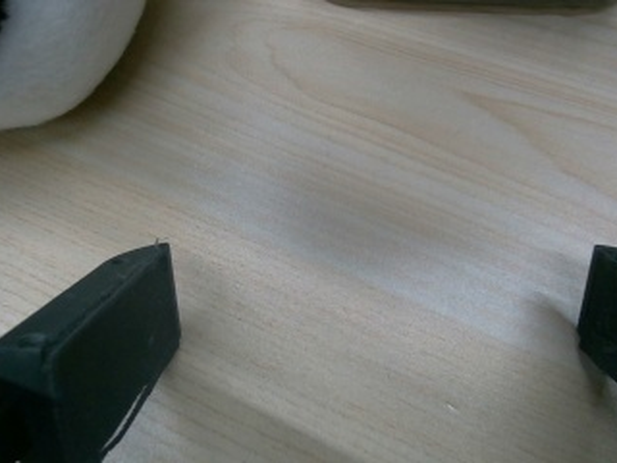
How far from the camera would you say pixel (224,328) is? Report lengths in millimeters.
Approximately 101 millimeters
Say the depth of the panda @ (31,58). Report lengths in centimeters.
Approximately 10.7 centimeters
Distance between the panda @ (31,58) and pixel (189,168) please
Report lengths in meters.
Approximately 0.044 meters
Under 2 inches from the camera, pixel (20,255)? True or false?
False
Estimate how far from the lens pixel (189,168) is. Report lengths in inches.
Approximately 4.8 inches
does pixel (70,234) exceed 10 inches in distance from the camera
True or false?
False
